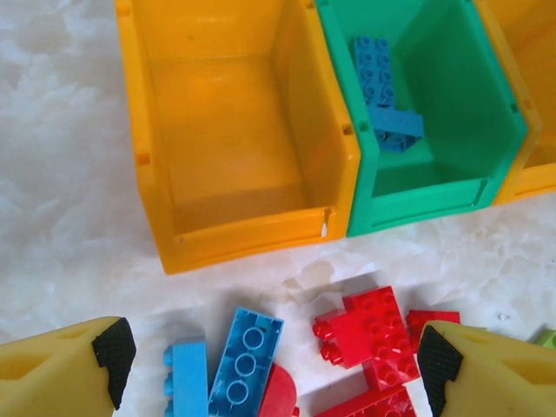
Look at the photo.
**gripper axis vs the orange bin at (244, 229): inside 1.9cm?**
No.

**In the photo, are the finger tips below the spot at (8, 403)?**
No.

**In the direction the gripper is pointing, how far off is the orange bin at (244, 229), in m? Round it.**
0.11m.

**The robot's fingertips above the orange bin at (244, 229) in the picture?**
No.

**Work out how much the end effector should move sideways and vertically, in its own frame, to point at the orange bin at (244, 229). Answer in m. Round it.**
0.02m to the left, 0.03m down.

